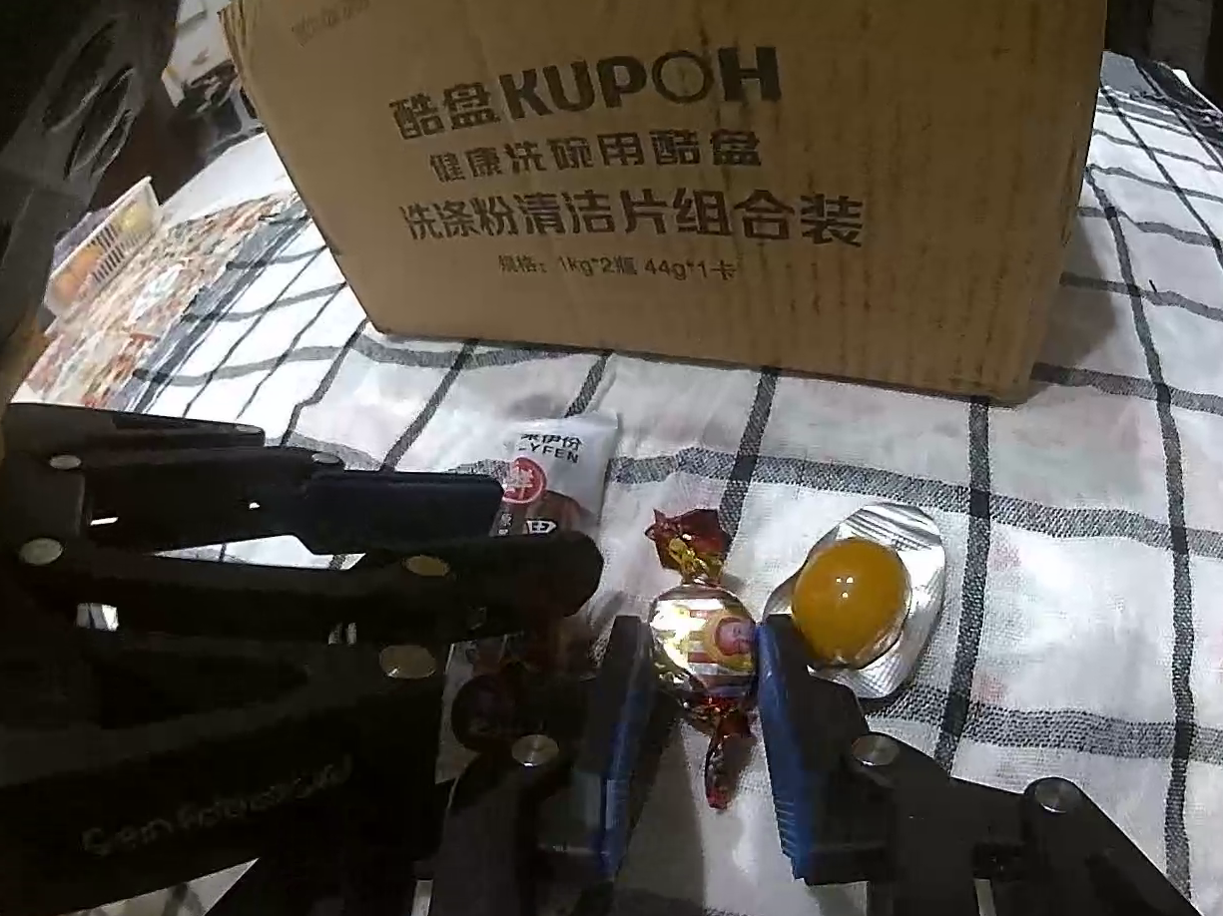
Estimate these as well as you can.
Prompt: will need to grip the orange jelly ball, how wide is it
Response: 2.3 cm

